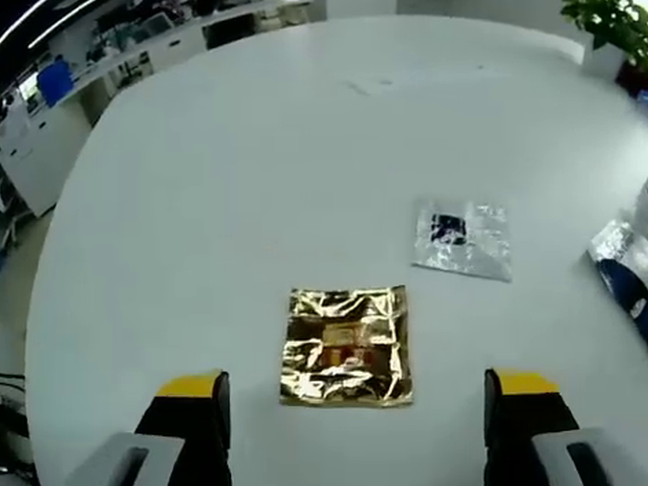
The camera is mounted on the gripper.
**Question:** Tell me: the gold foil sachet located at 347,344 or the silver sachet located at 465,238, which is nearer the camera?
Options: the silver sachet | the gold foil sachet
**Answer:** the gold foil sachet

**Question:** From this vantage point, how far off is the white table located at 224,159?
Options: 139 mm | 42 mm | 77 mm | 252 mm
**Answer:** 252 mm

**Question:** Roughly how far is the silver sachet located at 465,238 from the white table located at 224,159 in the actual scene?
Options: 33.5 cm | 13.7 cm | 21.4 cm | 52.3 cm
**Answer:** 21.4 cm

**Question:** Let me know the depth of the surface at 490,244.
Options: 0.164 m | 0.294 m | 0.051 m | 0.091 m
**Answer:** 0.164 m

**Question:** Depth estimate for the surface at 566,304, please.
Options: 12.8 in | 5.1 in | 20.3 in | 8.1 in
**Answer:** 5.1 in

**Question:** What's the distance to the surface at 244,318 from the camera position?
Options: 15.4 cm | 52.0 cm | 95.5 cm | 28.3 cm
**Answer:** 15.4 cm

